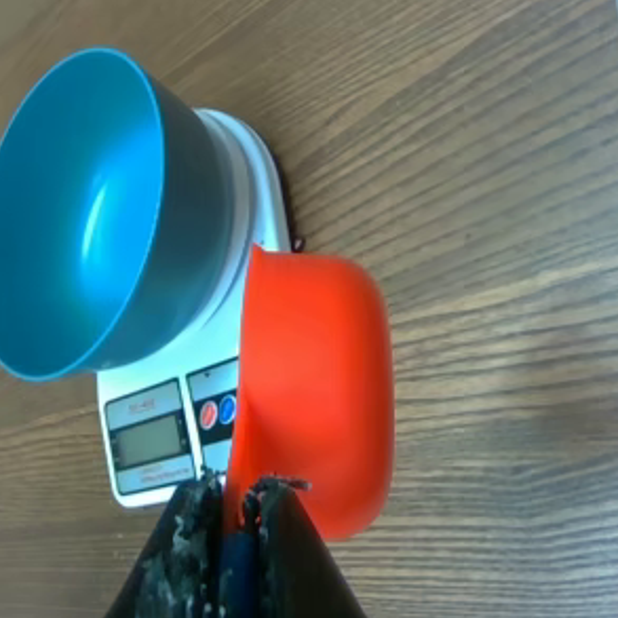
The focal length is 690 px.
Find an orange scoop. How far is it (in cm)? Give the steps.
Position in the image: (315, 363)
Edges: (239, 388), (390, 403)
Span in pixels = sqrt((390 - 239)**2 + (403 - 388)**2) = 152 px
Real span ~ 2.8 cm
Distance = focal length * real span / span in pixels = 690 * 2.8 / 152 = 12.7 cm
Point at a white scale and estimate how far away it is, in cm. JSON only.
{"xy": [169, 395], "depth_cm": 38.1}
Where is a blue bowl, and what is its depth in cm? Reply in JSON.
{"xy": [104, 220], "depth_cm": 41.4}
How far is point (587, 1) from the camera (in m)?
0.287
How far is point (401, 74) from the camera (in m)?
0.344
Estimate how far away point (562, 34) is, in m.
0.292
